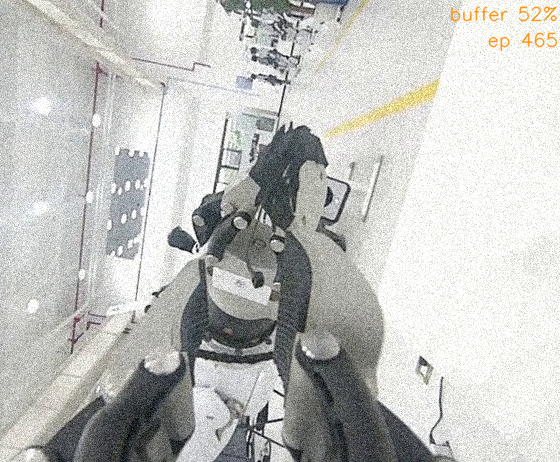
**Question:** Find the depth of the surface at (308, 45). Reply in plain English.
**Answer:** 6.47 metres or so.

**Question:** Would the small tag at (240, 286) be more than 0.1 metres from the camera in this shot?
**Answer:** Yes

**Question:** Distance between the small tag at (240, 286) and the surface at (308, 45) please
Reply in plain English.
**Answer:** My estimate is 6.93 metres.

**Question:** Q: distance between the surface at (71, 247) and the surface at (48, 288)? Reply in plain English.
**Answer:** My estimate is 1.03 metres.

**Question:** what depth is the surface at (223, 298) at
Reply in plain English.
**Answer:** It's 0.25 metres away.

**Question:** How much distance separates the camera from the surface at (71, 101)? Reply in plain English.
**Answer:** 6.95 metres.

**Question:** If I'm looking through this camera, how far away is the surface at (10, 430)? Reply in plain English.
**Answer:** Roughly 5.48 metres from the viewpoint.

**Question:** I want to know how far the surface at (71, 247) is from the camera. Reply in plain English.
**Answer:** I'd estimate 7.22 metres.

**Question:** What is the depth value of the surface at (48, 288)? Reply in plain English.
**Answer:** About 6.50 metres.

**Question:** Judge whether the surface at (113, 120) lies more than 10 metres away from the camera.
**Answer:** No

